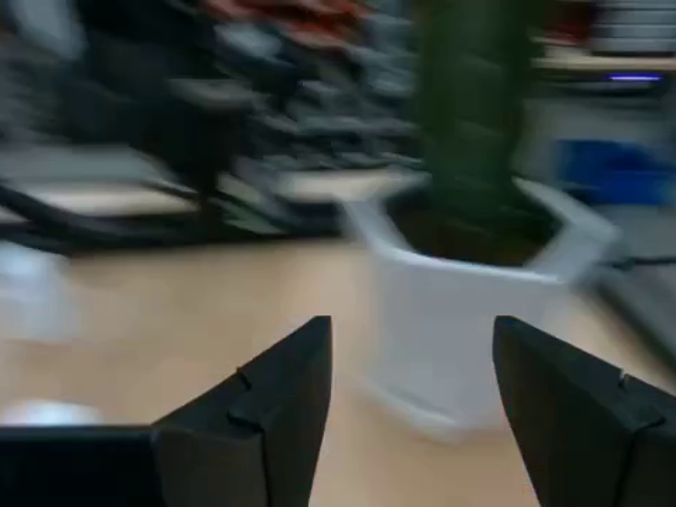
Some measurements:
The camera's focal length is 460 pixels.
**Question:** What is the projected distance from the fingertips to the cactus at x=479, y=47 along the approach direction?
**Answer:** About 123 millimetres, forward only.

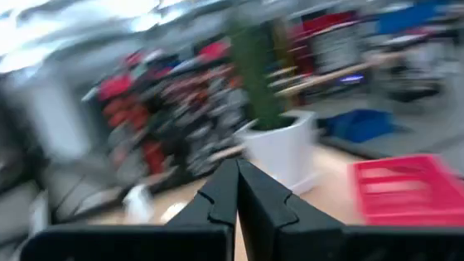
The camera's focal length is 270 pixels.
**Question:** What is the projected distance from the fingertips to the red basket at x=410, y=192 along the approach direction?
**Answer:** About 247 millimetres, forward only.

